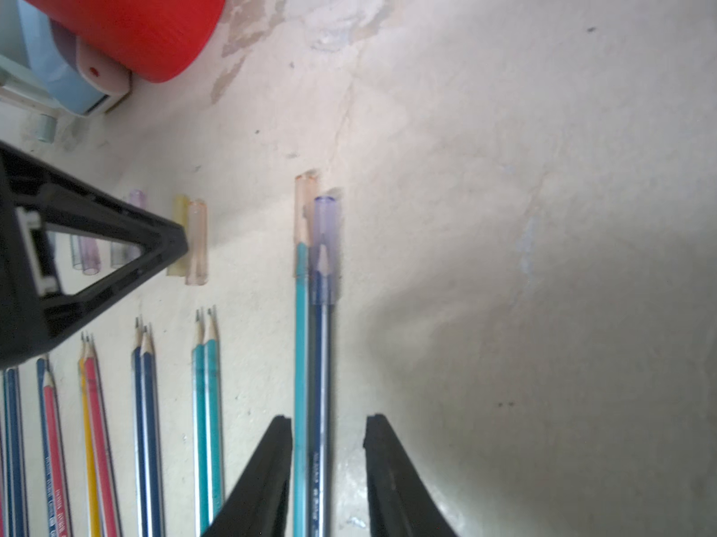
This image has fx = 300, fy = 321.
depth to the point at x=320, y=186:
15.2 cm.
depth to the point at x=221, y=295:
16.7 cm.
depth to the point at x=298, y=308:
14.4 cm.
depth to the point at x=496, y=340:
11.9 cm.
